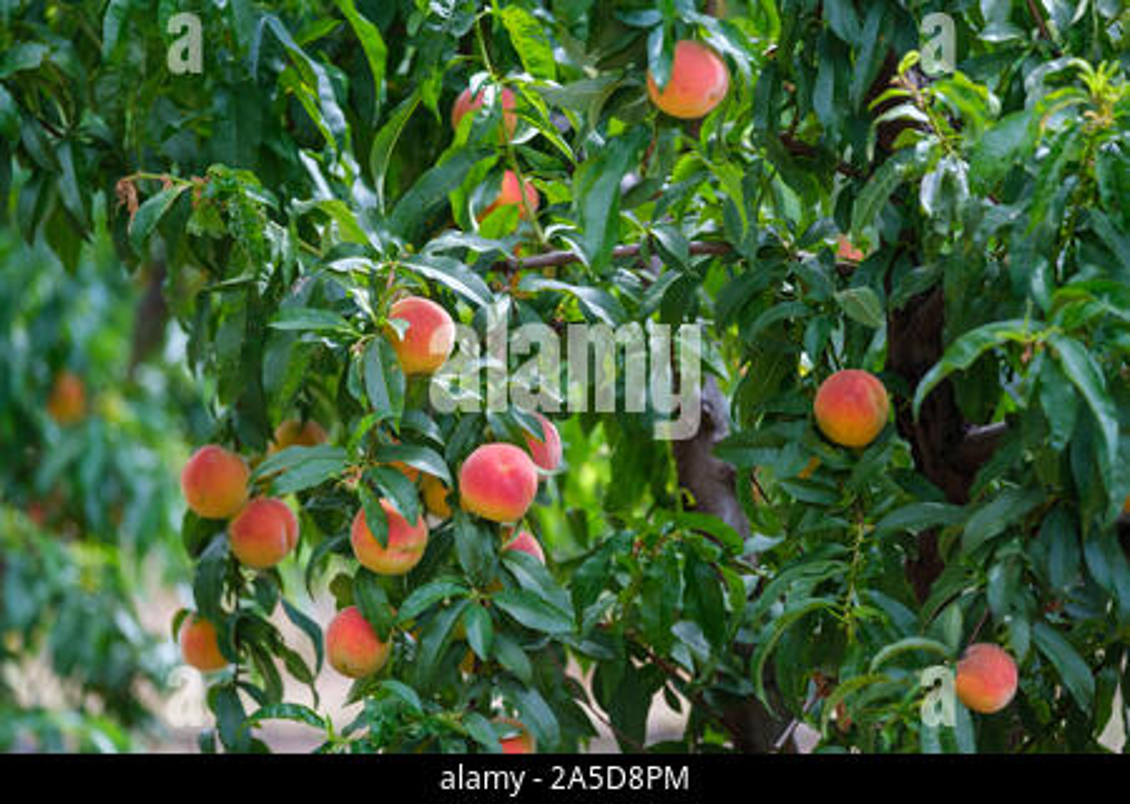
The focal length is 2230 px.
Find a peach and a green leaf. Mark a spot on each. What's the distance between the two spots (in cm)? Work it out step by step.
Peach: at (498, 483), depth: about 206.6 cm
Green leaf: at (1088, 388), depth: about 173.8 cm
Offset in the image plane: about 47.8 cm
Depth offset = 206.6 - 173.8 = 32.8 cm
Straight-line distance = sqrt(offset in the image plane^2 + depth offset^2) = sqrt(47.8^2 + 32.8^2) = 58.0 cm
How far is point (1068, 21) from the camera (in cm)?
206.1
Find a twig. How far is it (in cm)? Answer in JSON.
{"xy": [576, 257], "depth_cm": 218.0}
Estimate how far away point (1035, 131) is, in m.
1.866
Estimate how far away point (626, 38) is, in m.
1.981
